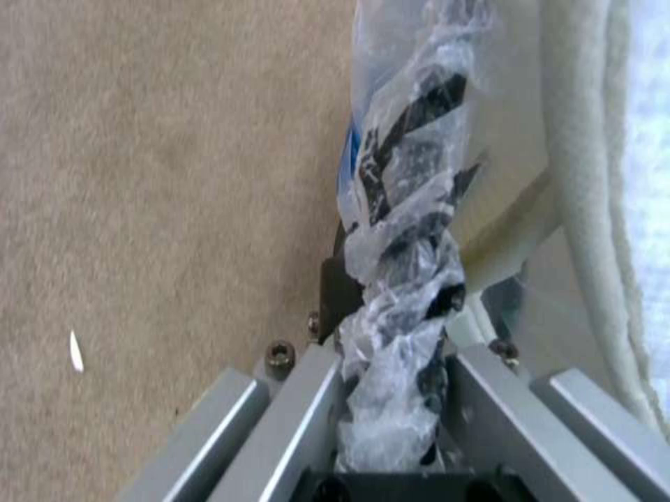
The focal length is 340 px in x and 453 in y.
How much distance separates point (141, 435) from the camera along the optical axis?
1.049ft

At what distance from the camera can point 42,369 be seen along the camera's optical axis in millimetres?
301

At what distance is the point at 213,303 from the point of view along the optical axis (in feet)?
1.147

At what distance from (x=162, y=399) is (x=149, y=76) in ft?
0.793

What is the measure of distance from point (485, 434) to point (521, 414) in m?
0.011

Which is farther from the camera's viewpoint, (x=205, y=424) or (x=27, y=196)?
(x=27, y=196)

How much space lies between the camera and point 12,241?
30.0 centimetres

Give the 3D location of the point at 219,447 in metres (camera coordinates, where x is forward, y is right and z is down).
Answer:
(0.068, -0.023, 0.030)

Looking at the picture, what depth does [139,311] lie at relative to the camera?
326mm

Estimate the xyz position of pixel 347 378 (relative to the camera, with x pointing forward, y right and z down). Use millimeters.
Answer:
(87, 3, 24)

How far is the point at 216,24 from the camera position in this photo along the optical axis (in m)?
0.362

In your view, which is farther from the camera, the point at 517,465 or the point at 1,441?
the point at 1,441

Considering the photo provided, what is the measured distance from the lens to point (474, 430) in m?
0.084

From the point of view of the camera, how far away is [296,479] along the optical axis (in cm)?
6.7

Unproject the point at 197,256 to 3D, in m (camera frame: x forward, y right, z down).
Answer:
(0.346, -0.140, 0.003)

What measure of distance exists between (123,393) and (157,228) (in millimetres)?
122

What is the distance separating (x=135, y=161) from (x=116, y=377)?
158mm

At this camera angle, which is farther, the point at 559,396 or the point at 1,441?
the point at 1,441

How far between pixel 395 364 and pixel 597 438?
0.042 meters

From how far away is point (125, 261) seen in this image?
32.4cm

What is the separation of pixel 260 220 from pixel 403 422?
31.1 cm
